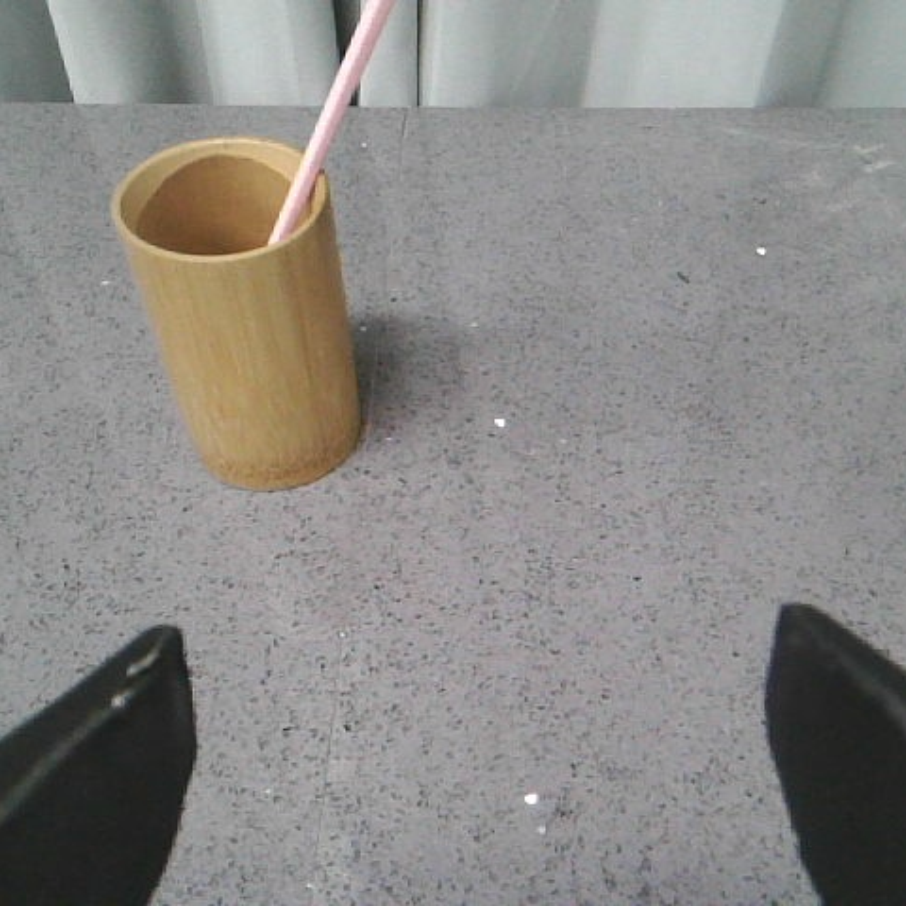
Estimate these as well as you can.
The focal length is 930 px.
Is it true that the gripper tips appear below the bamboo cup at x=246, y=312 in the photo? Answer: Yes.
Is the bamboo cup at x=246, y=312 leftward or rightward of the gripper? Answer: Relative to the end effector, the bamboo cup at x=246, y=312 falls on the left.
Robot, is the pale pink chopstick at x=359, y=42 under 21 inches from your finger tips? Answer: Yes.
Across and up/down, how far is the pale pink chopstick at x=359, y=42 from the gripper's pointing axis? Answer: To line the gripper up with the pale pink chopstick at x=359, y=42 in its own frame, it should move 1.7 inches to the left and 3.3 inches up.
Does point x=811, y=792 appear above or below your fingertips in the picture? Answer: In the picture, point x=811, y=792 is below the fingertips.
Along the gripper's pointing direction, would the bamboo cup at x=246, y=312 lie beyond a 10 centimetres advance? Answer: Yes.
